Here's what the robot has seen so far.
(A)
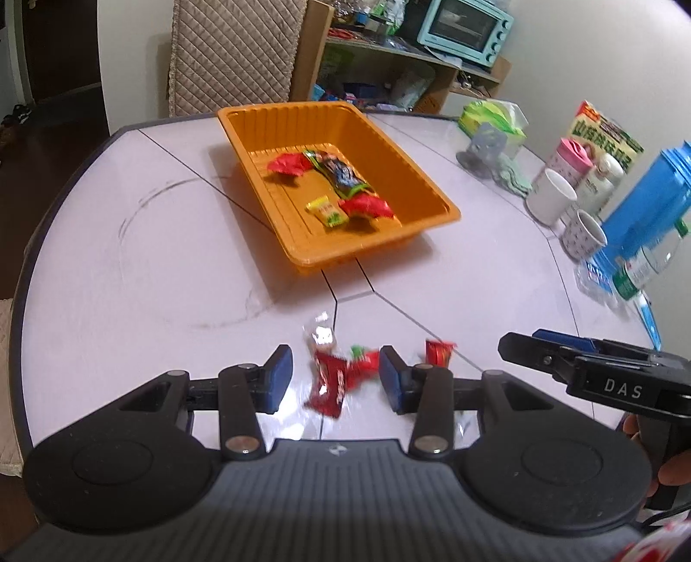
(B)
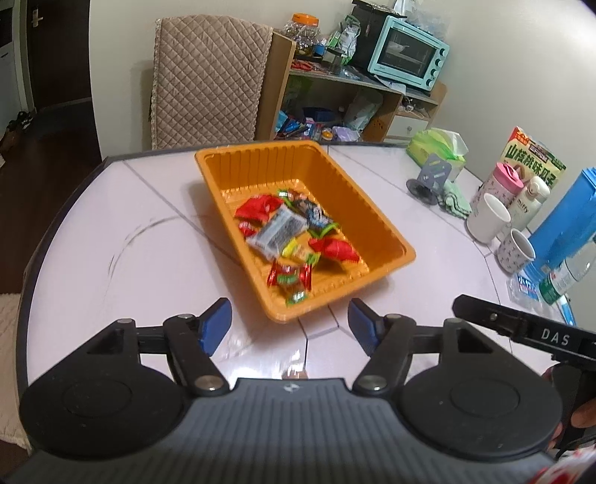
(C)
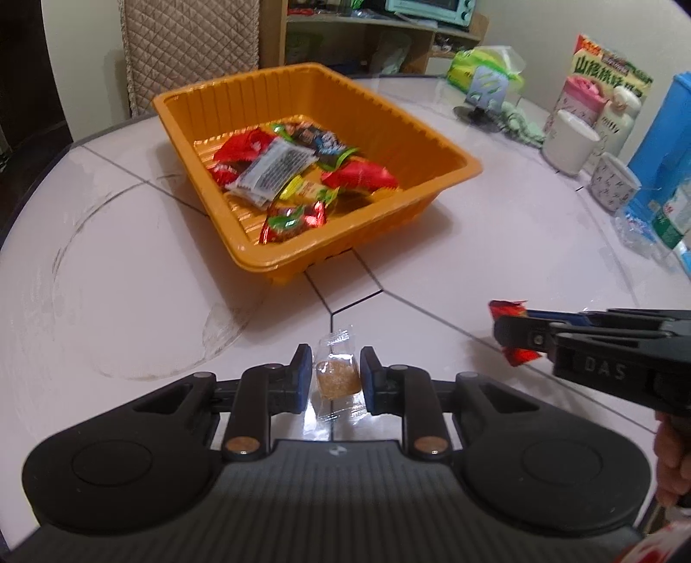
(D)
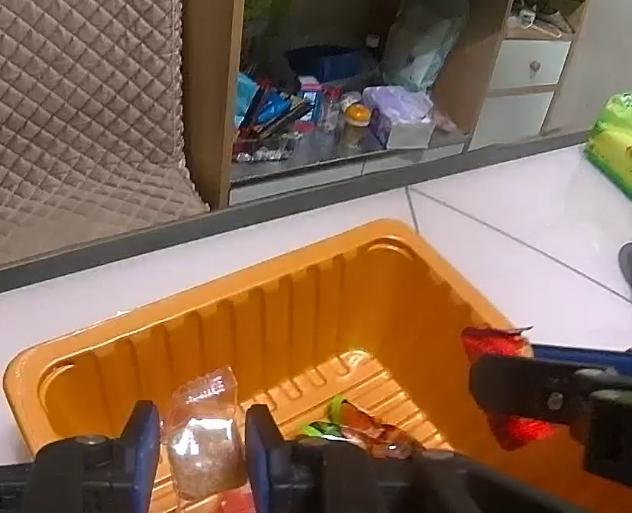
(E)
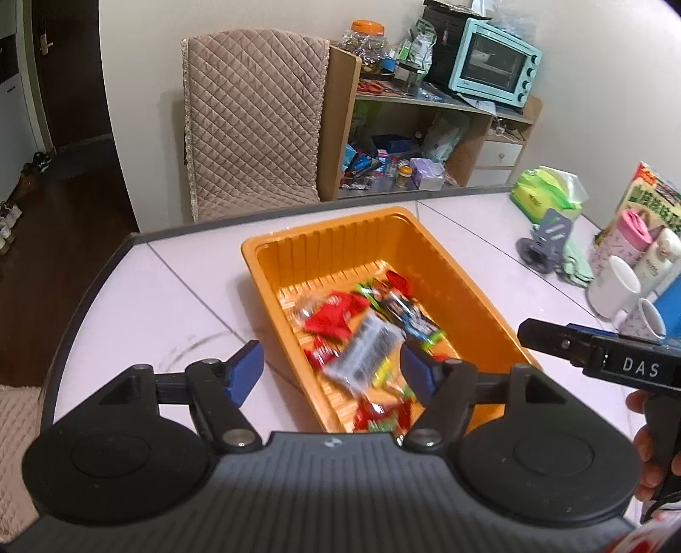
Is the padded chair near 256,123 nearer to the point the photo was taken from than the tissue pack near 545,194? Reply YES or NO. NO.
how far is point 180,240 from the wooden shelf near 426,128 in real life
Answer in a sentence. I get 123.7 cm.
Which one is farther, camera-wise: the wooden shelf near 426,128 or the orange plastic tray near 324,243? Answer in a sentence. The farther one is the wooden shelf.
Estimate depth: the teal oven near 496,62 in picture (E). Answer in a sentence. I'd estimate 91.7 cm.
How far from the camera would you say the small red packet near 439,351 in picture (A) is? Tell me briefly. Roughly 29.4 cm from the viewpoint.
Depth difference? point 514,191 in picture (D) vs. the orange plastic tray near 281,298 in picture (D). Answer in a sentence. Point 514,191 in picture (D) is 21.8 cm farther back.
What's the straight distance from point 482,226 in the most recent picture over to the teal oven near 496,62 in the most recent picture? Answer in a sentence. It comes to 90.3 cm.
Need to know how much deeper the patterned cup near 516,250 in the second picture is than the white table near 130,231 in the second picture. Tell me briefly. 9.7 cm farther.
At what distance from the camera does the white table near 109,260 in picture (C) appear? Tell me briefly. 22.6 cm from the camera.
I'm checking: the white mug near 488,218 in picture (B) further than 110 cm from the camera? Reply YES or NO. NO.
